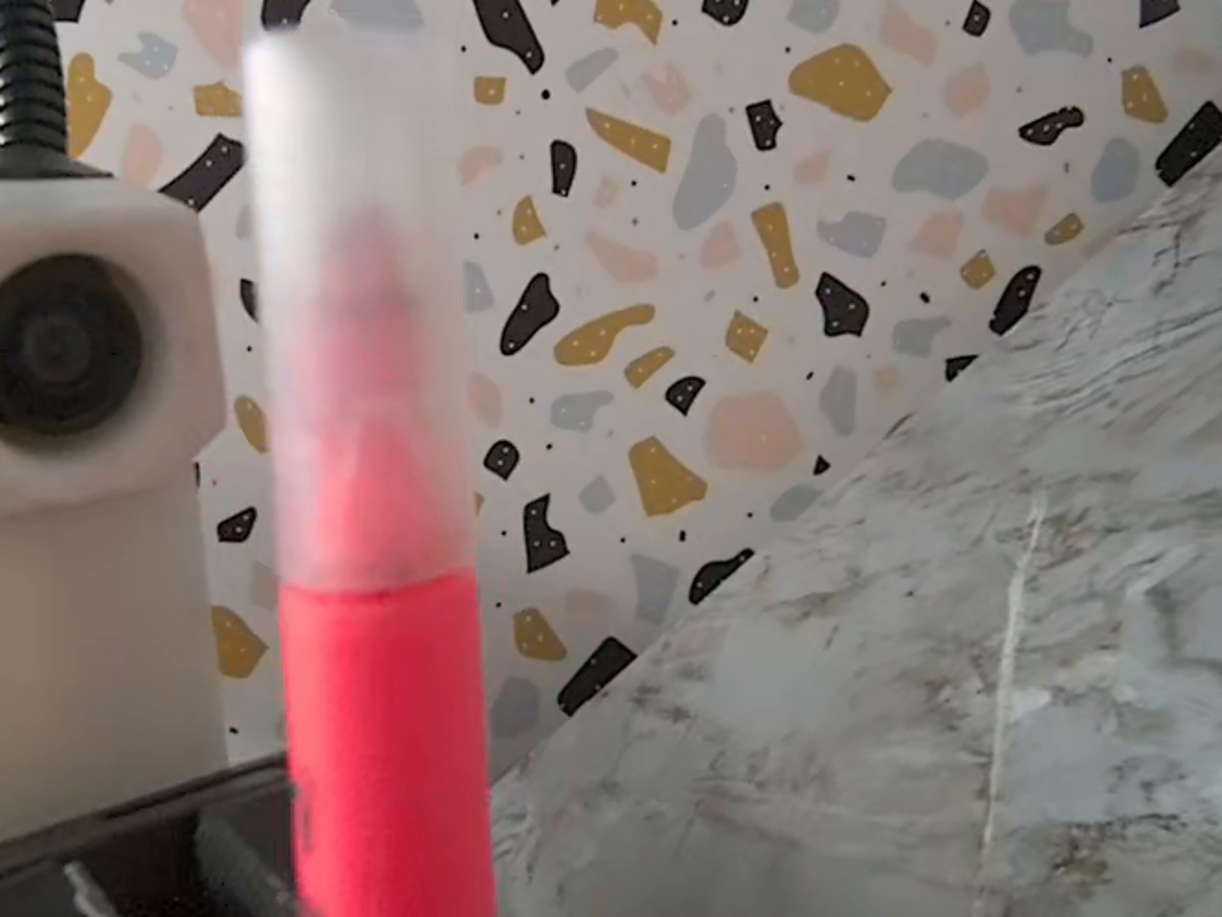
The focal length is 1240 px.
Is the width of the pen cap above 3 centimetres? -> nope
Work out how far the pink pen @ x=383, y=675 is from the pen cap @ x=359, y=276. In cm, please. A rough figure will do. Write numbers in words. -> three centimetres
